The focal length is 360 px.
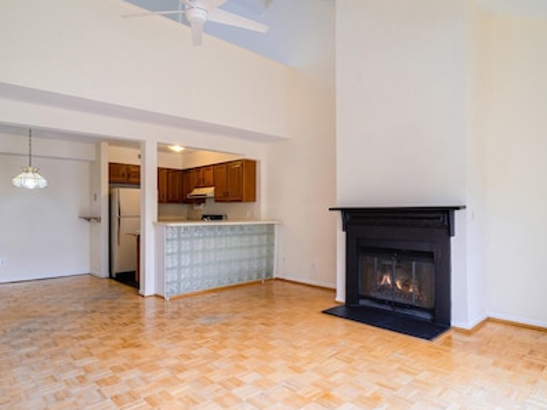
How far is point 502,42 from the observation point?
3.85 metres

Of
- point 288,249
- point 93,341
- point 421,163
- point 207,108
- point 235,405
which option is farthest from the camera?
point 288,249

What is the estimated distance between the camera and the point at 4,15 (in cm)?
325

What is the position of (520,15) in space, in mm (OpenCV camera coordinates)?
(2548, -1951, 3684)

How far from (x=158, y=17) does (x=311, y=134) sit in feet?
8.80

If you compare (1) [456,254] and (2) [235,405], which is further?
(1) [456,254]

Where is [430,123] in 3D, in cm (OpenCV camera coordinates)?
(167, -87, 380)

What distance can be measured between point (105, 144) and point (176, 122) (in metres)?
2.38

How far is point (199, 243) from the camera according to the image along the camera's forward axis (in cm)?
516

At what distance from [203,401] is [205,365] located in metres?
0.54

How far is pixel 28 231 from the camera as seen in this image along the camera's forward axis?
241 inches

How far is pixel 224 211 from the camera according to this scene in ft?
22.9

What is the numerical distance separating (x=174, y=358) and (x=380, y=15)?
4.21 metres

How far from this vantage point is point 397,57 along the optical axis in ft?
13.3

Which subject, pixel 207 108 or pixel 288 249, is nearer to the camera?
pixel 207 108

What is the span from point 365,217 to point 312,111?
2267 mm

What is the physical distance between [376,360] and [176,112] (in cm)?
354

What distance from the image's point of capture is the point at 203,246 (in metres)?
5.22

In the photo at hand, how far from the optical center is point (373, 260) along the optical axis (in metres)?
4.25

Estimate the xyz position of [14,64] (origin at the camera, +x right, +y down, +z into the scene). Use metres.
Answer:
(-2.40, -1.31, 3.34)

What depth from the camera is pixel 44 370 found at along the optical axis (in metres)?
2.69

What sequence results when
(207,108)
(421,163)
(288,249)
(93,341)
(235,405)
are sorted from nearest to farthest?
(235,405) < (93,341) < (421,163) < (207,108) < (288,249)

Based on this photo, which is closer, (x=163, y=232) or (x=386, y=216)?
(x=386, y=216)
